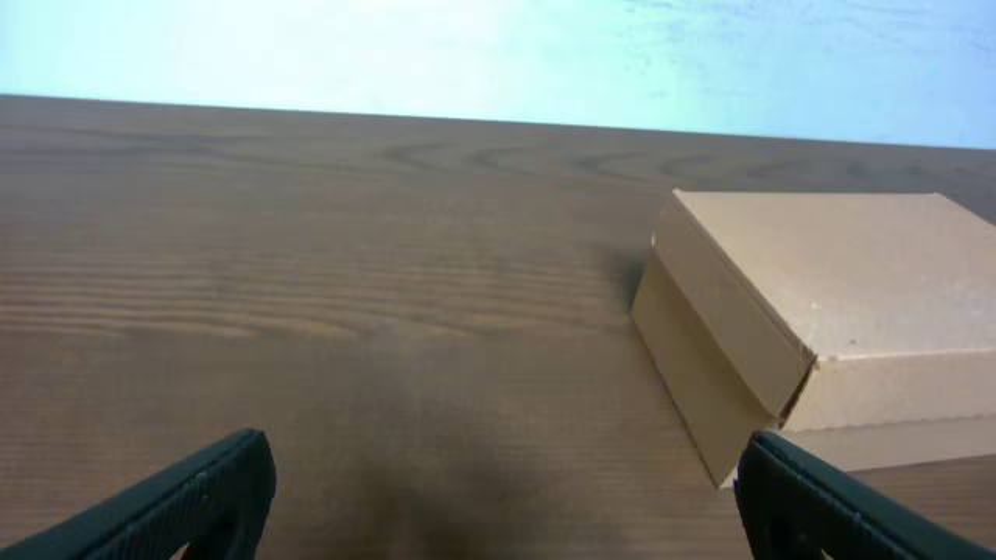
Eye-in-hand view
By how much, and which way, is the box at pixel 814,305 off to the side of the gripper? Give it in meters.
0.137 metres right
